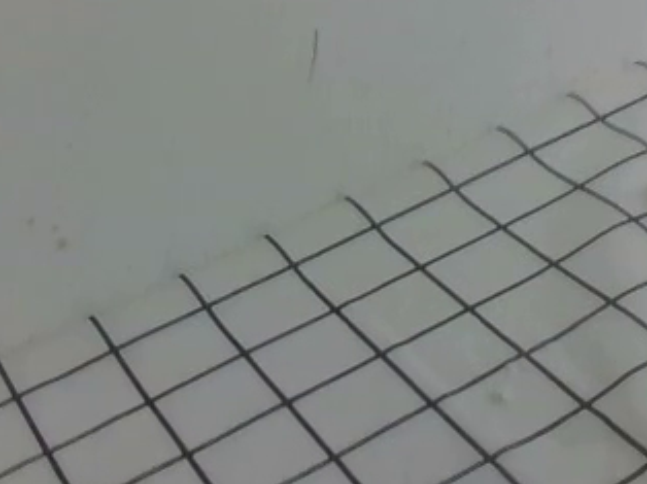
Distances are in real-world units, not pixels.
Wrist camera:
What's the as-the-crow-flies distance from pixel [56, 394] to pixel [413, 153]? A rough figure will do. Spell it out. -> Twenty-four centimetres
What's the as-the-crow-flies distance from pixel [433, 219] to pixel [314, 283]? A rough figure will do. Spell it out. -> Eight centimetres
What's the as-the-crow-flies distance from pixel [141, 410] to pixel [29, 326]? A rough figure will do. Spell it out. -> Nine centimetres
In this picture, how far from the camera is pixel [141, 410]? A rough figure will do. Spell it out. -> Fifty-nine centimetres
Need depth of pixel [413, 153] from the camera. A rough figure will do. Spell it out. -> Seventy-one centimetres
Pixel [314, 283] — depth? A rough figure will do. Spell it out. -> Sixty-five centimetres
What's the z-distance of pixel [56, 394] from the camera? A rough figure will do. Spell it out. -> Sixty-one centimetres
